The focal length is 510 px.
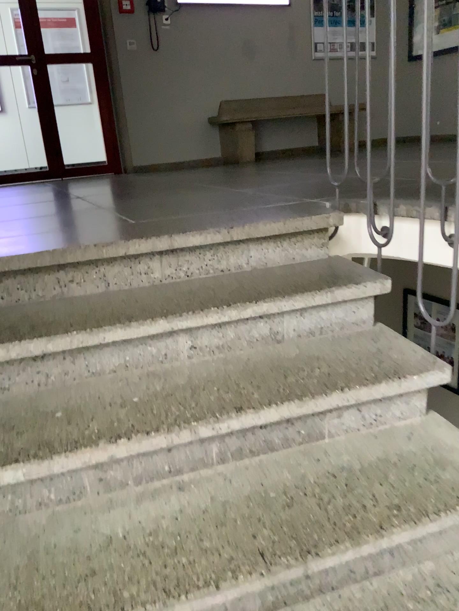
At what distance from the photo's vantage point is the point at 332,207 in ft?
6.82

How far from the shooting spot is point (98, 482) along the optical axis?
1.19 metres

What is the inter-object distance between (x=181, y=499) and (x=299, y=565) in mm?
312

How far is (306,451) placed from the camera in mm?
1311

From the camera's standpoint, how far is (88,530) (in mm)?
1106

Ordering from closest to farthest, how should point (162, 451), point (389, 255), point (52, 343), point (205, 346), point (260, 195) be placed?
1. point (162, 451)
2. point (52, 343)
3. point (205, 346)
4. point (389, 255)
5. point (260, 195)

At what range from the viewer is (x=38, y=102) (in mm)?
4613

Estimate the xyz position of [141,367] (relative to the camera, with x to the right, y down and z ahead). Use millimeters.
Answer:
(-248, 196, 1450)

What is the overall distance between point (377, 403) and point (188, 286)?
68 cm

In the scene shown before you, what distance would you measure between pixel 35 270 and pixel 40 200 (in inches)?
62.5

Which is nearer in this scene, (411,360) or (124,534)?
(124,534)

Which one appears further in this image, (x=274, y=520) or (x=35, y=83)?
(x=35, y=83)

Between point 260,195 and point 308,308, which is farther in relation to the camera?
point 260,195

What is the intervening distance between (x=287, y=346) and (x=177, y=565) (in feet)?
2.33

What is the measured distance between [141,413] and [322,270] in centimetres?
78

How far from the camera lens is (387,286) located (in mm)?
1609

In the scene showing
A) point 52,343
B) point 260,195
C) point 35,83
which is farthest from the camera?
point 35,83

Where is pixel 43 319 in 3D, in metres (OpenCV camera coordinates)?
(-0.54, 0.06, 1.48)

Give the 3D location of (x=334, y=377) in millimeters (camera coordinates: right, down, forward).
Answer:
(282, 209, 1356)

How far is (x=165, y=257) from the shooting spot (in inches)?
67.0

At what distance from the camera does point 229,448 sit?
127 centimetres

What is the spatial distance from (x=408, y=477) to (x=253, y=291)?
27.7 inches

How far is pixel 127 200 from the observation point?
2656 mm
